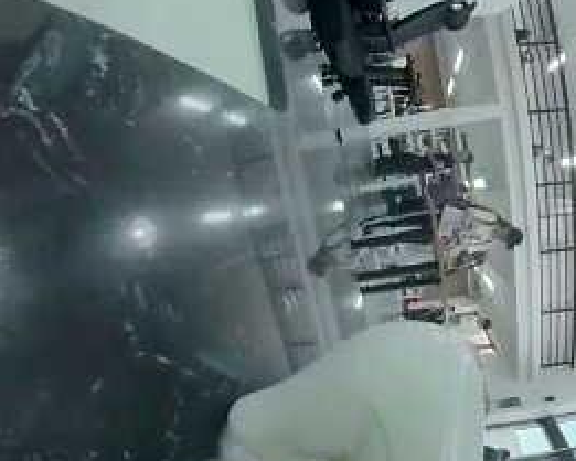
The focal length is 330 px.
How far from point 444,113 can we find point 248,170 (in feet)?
20.344

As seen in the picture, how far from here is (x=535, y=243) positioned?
4930 millimetres

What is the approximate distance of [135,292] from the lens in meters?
0.091

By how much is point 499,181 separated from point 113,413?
670.2 centimetres

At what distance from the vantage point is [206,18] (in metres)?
0.172

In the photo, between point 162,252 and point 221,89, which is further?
point 221,89

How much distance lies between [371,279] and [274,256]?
2.319m

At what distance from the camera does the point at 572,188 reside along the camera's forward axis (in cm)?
465.6

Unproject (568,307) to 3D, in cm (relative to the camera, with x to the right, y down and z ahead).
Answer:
(530.5, 128.2, 479.7)

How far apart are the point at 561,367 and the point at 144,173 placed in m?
7.707

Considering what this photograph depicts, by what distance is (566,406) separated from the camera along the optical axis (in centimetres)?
394.6

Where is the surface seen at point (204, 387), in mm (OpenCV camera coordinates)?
(-30, 51, 107)

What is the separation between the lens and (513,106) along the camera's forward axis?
4.887 metres

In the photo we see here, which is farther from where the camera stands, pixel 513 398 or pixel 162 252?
pixel 513 398

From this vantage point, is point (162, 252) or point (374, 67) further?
point (374, 67)

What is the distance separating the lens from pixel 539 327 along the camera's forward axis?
5.020 metres

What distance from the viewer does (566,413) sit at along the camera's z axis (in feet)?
13.011

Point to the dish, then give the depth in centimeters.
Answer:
(400, 448), 8.1 centimeters
